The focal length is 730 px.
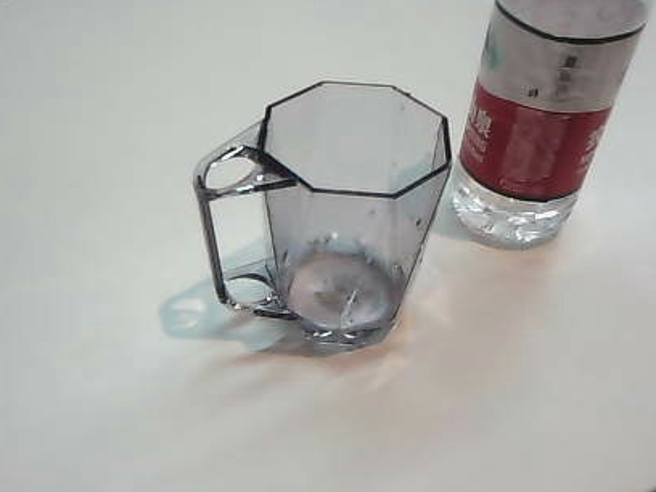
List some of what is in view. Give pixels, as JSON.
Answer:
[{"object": "clear plastic red-labelled water bottle", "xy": [558, 63]}, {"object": "smoky-grey faceted transparent mug", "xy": [351, 217]}]

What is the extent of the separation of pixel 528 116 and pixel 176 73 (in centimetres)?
26.7

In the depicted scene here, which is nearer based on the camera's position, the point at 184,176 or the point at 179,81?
the point at 184,176

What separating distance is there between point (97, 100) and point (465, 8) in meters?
0.302

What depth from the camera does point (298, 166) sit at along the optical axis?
32.9cm

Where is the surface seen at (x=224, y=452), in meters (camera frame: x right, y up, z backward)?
(-0.044, -0.087, -0.307)

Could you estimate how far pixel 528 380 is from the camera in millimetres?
343

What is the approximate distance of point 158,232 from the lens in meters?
0.397

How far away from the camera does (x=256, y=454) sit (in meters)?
0.307

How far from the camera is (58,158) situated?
43.8 cm

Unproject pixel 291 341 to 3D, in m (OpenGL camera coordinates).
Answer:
(-0.017, -0.046, -0.350)

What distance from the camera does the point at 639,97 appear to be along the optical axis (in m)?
0.514

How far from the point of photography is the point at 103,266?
1.236 feet

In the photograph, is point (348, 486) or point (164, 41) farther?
point (164, 41)

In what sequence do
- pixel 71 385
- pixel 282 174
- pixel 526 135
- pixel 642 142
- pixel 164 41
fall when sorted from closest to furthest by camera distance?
pixel 282 174 → pixel 71 385 → pixel 526 135 → pixel 642 142 → pixel 164 41

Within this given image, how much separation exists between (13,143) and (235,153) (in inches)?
8.64

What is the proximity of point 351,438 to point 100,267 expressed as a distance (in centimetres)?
16.0

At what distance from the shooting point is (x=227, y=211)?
41.3 cm
